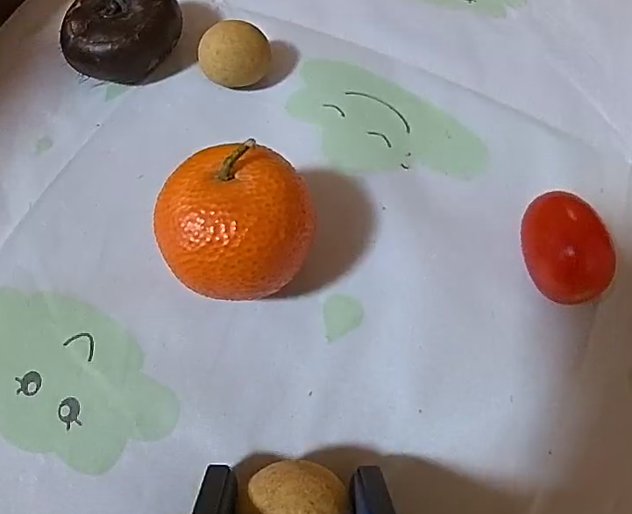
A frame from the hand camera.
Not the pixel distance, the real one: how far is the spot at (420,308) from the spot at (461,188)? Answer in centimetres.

Somewhere around 4.3 centimetres.

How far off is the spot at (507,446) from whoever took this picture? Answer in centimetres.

Looks like 12.5 centimetres.

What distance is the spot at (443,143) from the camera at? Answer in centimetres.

Roughly 17.0 centimetres from the viewpoint.

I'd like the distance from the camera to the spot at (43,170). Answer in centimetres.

It's about 16.5 centimetres away.

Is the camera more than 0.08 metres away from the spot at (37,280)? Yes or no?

yes

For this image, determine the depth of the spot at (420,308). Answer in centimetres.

That's 14.3 centimetres.

